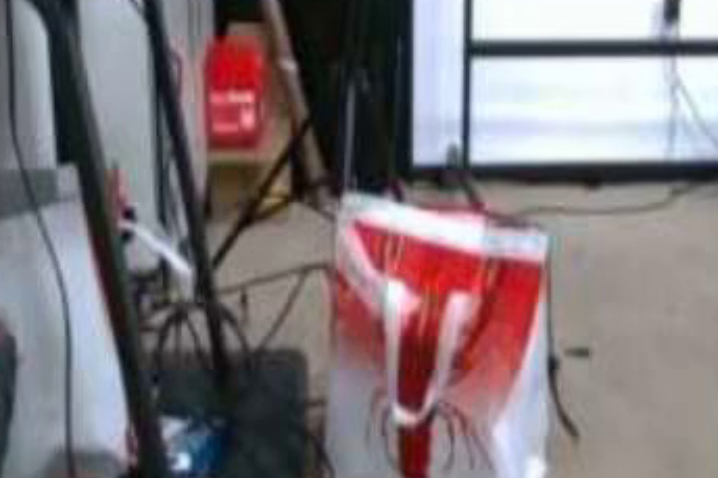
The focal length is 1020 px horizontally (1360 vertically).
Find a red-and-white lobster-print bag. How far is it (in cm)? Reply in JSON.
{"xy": [439, 291], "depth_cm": 130.5}
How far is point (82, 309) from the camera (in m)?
1.128
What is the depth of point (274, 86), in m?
2.809
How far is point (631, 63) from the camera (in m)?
2.923
